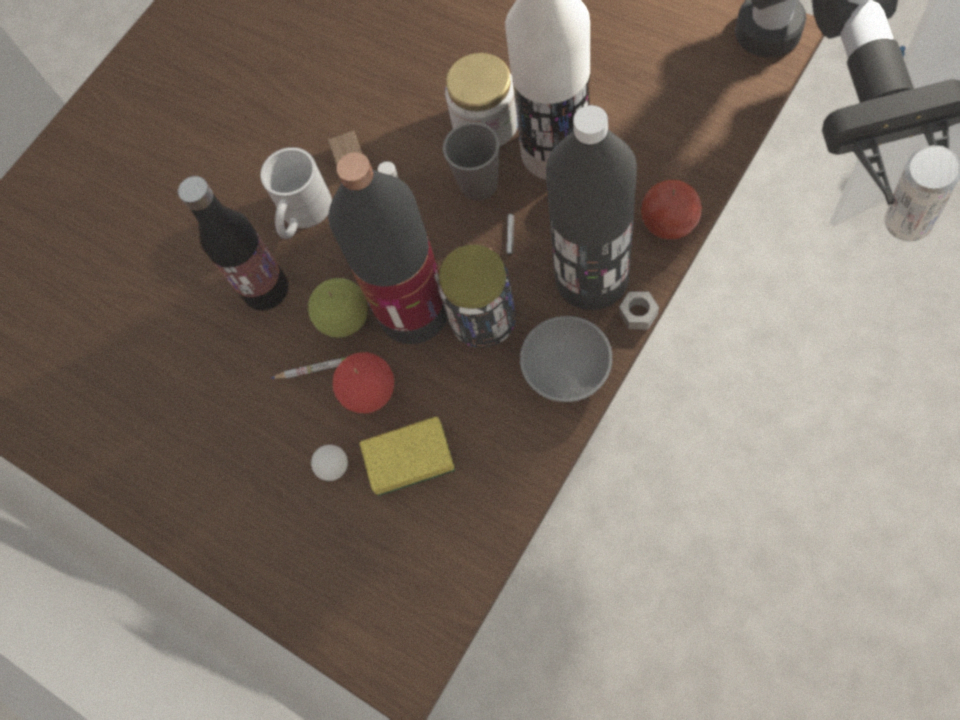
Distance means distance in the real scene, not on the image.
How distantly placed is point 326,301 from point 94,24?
76.95 inches

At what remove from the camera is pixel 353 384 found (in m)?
1.049

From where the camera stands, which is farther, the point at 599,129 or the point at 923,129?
the point at 923,129

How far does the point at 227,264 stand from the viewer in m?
1.055

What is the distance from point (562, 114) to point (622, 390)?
1.052 metres

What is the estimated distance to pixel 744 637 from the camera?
1825 millimetres

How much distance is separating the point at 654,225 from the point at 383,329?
0.341 metres

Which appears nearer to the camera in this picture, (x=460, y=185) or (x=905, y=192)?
(x=905, y=192)

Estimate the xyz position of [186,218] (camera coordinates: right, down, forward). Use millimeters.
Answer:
(-382, -184, 1232)

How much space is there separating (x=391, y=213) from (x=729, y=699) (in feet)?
4.287

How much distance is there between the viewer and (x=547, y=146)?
3.689 ft

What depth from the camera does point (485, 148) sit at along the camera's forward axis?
116.6 cm

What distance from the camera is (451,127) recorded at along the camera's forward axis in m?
1.238

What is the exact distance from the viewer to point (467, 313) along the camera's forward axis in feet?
3.358

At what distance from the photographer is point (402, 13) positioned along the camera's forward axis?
4.328 ft

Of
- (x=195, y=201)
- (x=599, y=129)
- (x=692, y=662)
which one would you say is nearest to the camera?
(x=599, y=129)

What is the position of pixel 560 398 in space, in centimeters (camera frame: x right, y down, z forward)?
(8.9, 4.3, 104.6)
